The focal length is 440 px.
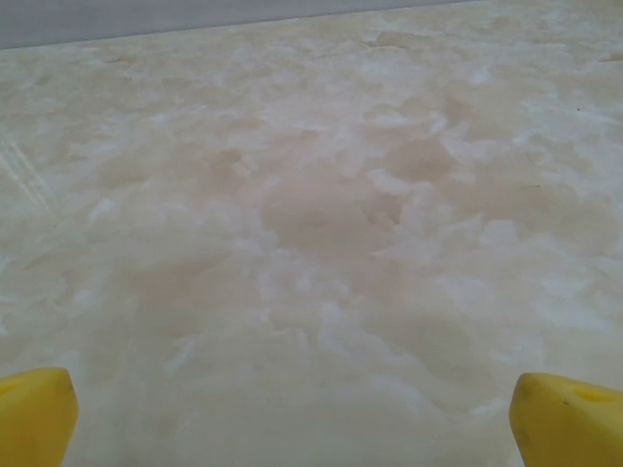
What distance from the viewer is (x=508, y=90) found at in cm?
28.8

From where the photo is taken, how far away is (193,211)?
23.0 centimetres

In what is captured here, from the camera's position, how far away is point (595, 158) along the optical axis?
241 millimetres

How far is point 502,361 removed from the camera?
0.170 meters

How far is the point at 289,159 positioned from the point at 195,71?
0.438ft

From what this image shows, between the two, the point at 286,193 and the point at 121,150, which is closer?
the point at 286,193

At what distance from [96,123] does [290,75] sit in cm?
13.8

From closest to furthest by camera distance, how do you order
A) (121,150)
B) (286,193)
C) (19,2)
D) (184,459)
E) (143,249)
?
(184,459) → (143,249) → (286,193) → (121,150) → (19,2)

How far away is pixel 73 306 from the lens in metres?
0.194

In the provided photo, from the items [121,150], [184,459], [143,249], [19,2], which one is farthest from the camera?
[19,2]

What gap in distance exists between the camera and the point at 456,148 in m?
0.252

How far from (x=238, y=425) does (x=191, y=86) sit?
0.242 metres

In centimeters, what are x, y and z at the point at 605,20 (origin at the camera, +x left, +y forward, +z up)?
(-22.3, 34.3, 16.2)

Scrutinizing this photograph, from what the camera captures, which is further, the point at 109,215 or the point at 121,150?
the point at 121,150

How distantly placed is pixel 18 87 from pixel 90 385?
0.275m

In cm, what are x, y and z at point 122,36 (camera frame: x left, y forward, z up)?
(17.8, 40.5, 18.6)

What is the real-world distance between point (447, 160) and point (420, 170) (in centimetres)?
1.8

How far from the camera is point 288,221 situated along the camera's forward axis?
0.728 ft

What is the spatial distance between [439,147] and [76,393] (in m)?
0.217

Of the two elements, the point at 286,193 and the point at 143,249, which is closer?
the point at 143,249

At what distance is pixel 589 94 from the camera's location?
0.280 m

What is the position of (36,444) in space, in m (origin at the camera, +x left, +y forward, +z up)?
(0.051, 0.079, -0.039)

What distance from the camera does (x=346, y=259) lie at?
0.204 metres
